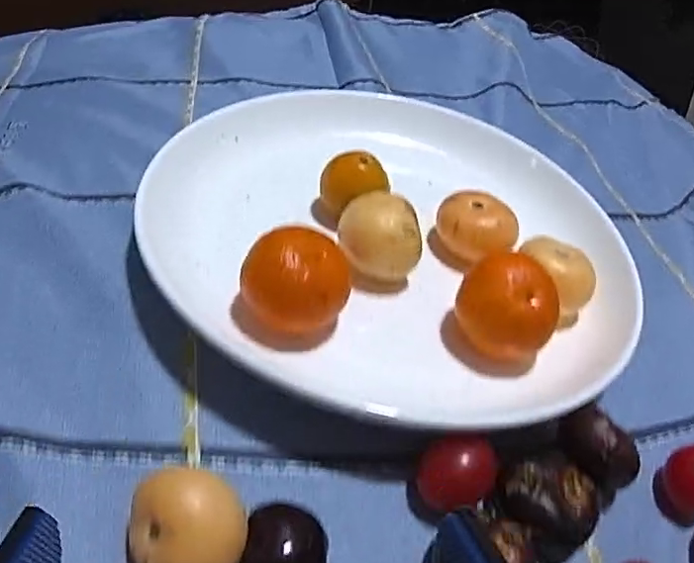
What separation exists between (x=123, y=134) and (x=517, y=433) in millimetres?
305

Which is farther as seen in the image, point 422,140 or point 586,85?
point 586,85

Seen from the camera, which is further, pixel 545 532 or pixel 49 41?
pixel 49 41

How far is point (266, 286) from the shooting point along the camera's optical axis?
0.24 metres

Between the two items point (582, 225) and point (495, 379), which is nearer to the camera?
point (495, 379)

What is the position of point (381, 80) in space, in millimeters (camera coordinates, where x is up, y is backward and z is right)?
(166, -486, 32)

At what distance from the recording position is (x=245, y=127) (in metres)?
0.36

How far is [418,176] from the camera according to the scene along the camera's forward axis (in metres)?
0.38

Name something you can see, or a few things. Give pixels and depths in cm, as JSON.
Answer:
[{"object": "tablecloth", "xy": [58, 325], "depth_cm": 25.1}]

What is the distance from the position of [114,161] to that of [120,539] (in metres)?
0.24

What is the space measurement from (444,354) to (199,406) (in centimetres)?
10.9

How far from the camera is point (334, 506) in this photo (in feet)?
0.70

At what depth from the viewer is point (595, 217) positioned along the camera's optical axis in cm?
33.7

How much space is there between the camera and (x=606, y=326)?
11.21 inches

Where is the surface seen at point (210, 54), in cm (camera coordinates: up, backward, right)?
(19.6, -48.8, -10.9)

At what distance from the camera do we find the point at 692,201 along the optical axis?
0.42m

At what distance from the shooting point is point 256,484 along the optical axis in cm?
21.4

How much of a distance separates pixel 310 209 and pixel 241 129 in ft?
0.23
